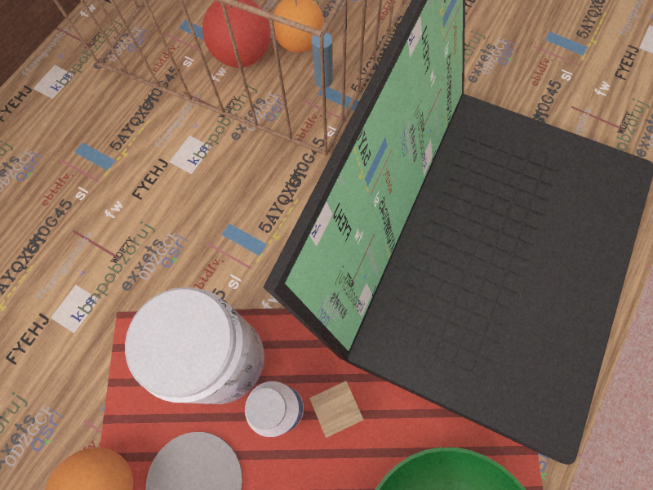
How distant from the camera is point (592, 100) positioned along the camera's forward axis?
579mm

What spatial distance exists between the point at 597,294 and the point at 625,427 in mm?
751

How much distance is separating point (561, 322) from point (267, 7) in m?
0.530

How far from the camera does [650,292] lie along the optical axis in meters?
1.133

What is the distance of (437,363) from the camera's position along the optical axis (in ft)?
1.537

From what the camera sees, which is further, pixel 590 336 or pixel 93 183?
pixel 93 183

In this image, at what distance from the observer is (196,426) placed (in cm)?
46.5

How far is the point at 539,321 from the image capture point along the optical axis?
48.0cm

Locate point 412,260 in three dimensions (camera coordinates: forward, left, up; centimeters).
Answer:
(50.3, -9.1, -1.6)

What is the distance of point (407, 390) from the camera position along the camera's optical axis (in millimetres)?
466

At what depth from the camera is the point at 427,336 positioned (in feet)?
1.563

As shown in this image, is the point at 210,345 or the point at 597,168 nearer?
the point at 210,345

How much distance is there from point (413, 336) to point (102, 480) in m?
0.305

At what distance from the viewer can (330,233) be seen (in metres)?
0.334

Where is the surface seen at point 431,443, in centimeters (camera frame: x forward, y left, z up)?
(45.6, -10.1, -19.0)

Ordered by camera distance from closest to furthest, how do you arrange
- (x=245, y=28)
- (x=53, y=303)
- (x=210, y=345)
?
(x=210, y=345), (x=53, y=303), (x=245, y=28)

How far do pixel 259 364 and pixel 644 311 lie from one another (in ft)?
3.450
